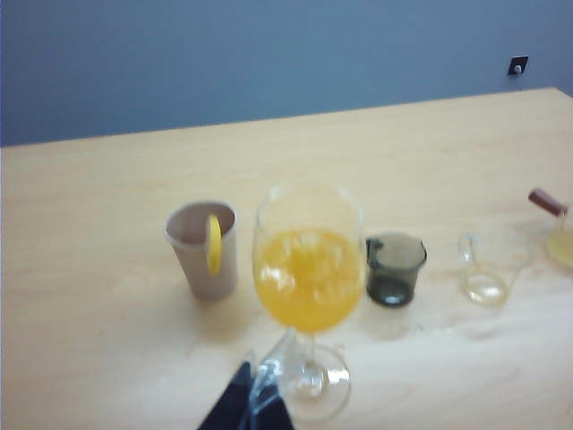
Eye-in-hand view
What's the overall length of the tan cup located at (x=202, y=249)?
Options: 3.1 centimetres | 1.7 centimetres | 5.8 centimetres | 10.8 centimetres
10.8 centimetres

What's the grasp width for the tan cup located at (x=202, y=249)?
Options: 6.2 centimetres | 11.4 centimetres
6.2 centimetres

